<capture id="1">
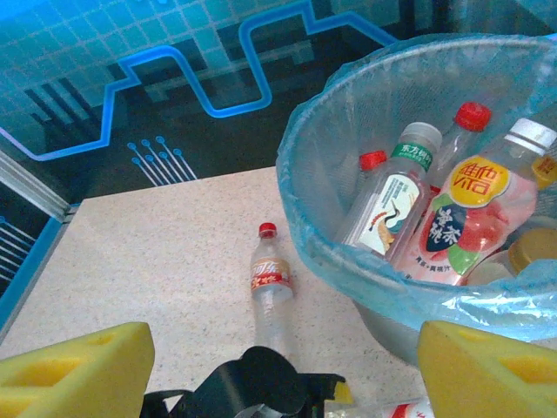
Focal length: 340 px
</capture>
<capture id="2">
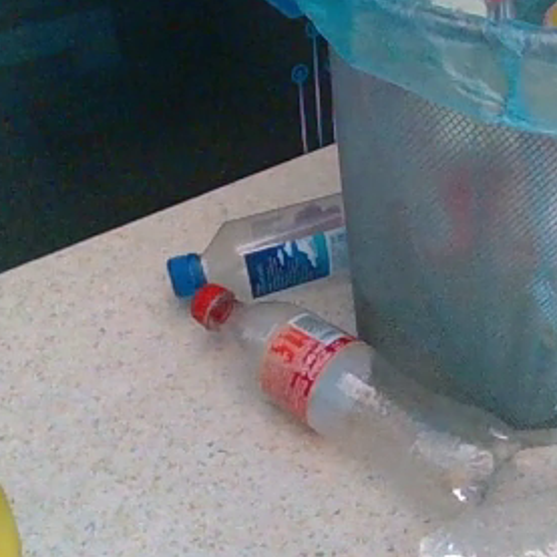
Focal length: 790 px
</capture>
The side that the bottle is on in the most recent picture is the right.
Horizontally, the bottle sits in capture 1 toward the right.
